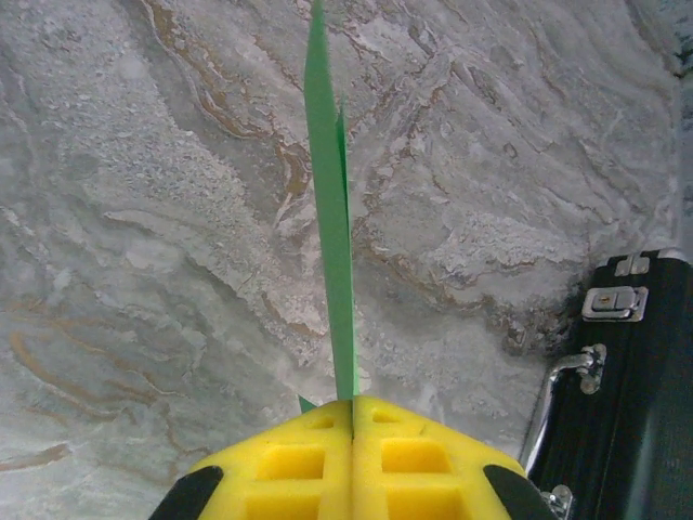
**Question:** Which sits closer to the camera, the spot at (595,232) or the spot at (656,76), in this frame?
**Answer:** spot at (595,232)

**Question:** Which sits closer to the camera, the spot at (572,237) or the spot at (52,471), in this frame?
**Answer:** spot at (52,471)

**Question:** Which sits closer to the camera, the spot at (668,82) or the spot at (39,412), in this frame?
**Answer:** spot at (39,412)

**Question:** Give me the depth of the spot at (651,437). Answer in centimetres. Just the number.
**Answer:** 23.8

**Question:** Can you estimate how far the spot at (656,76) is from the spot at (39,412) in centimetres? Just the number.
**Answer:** 59.4

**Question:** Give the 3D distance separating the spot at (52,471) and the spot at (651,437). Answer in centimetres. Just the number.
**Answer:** 30.0

